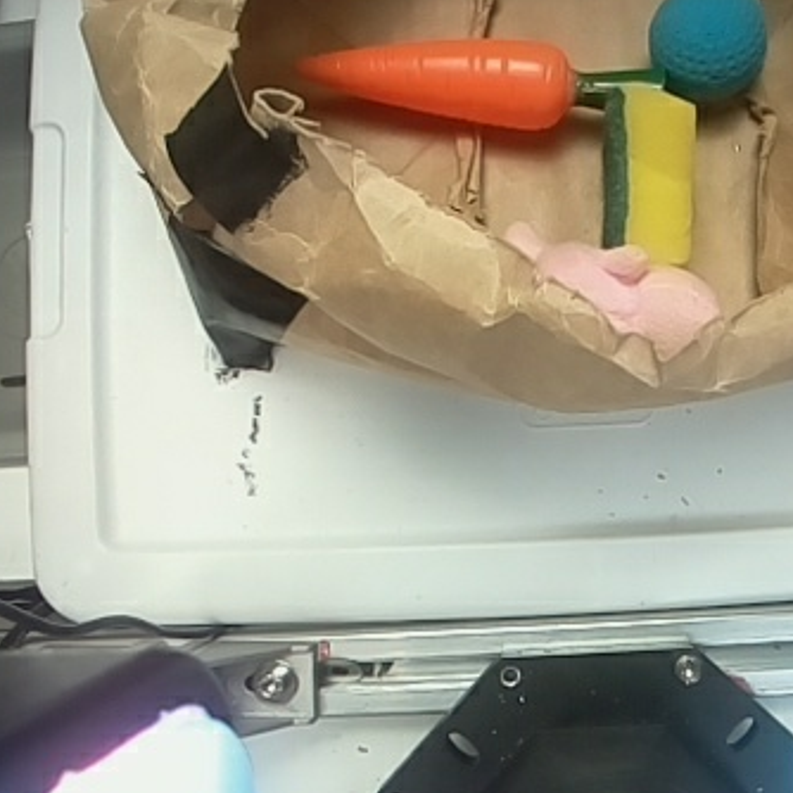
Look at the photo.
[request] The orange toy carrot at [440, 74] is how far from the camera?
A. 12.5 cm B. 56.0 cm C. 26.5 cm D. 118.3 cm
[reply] C. 26.5 cm
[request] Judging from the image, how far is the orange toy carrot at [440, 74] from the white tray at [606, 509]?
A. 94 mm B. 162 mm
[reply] B. 162 mm
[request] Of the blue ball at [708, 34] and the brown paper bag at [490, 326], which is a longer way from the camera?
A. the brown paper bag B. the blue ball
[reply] B. the blue ball
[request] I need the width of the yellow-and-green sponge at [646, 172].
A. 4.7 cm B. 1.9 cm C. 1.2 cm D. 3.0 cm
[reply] D. 3.0 cm
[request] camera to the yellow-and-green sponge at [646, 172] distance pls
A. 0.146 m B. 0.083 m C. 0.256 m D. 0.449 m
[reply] C. 0.256 m
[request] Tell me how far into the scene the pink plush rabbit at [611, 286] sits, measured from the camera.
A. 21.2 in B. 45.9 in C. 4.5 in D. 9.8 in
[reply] D. 9.8 in
